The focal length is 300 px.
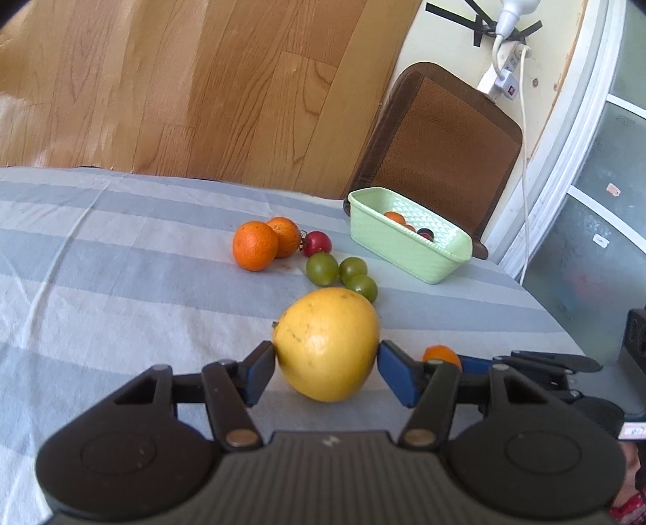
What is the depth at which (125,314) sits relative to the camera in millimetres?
158

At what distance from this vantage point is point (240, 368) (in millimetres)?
107

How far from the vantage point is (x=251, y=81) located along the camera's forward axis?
35.3 cm

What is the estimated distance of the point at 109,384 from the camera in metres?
0.12

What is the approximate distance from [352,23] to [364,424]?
1.611 ft

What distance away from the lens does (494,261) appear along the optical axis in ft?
2.27

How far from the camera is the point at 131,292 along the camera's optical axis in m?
0.17

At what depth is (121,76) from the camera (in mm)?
274

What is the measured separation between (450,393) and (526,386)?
1.04 inches

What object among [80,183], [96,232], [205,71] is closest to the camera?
[96,232]

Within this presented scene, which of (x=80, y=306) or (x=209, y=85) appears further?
(x=209, y=85)

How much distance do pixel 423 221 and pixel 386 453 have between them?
1.507 feet

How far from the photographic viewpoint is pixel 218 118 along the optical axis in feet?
1.22

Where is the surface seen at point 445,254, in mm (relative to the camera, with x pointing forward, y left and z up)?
(317, -127, 25)

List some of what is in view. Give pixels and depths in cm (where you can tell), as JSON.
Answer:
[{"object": "basket", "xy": [408, 250], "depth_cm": 34.4}, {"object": "grapefruit", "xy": [327, 343], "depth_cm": 12.7}, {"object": "orange tomato", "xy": [441, 355]}]

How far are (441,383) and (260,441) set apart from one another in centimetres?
5.5

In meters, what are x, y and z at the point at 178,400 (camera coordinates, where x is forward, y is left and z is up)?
(0.084, 0.050, -0.041)

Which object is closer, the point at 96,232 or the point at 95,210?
the point at 96,232
